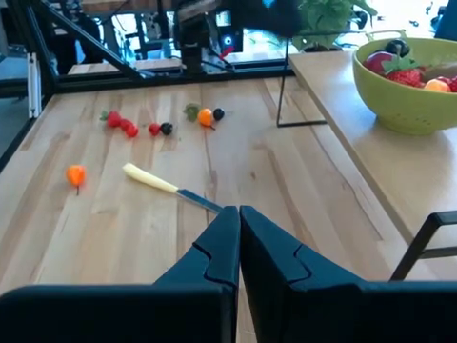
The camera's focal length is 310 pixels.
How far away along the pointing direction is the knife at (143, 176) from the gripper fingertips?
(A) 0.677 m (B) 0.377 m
(B)

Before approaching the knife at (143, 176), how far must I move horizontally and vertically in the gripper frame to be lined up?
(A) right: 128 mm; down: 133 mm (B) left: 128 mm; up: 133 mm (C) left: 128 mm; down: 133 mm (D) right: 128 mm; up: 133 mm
(C)

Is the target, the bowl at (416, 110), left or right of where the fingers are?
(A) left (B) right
(B)

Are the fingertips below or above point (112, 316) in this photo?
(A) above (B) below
(A)

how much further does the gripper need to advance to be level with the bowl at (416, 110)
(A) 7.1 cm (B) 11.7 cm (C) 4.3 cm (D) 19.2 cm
(D)

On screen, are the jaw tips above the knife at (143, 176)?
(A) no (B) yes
(A)

